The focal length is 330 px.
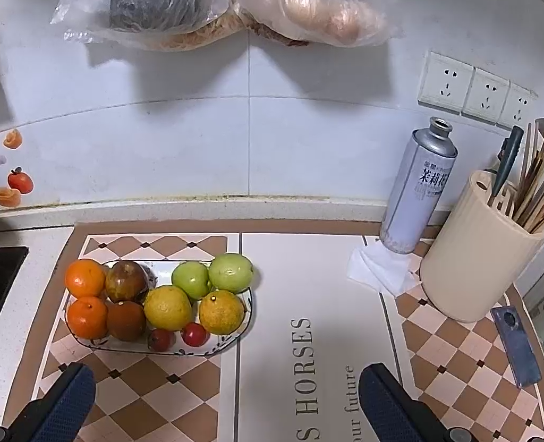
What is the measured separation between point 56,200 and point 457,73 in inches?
29.65

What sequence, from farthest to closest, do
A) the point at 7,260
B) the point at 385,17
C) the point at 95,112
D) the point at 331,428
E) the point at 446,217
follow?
1. the point at 446,217
2. the point at 7,260
3. the point at 95,112
4. the point at 331,428
5. the point at 385,17

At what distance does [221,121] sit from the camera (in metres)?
0.485

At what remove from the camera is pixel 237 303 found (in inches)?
16.09

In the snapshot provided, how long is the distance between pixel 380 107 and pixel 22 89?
566 mm

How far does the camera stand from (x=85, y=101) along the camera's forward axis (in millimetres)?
427

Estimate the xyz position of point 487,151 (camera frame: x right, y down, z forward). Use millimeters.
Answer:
(415, -148, 522)

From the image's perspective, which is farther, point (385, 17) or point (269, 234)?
point (269, 234)

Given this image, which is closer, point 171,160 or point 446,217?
point 171,160

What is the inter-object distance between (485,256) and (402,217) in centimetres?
16.8

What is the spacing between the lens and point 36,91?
0.394 m

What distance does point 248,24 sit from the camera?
1.185 ft

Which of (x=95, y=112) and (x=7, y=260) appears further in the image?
(x=7, y=260)

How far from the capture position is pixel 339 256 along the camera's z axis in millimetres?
558

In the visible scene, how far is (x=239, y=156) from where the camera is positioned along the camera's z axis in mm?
532

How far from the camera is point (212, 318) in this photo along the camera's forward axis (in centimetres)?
39.1

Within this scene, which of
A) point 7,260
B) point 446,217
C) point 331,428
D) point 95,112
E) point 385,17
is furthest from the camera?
point 446,217

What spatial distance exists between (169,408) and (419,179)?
482mm

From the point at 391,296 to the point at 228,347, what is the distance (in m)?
0.275

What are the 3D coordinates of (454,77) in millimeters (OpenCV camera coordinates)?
(296, -239, 431)

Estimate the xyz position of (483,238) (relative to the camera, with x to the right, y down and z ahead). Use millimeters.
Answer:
(294, 11, 386)

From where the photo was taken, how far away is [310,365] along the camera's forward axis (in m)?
0.406

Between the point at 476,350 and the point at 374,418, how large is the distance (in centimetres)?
47.1
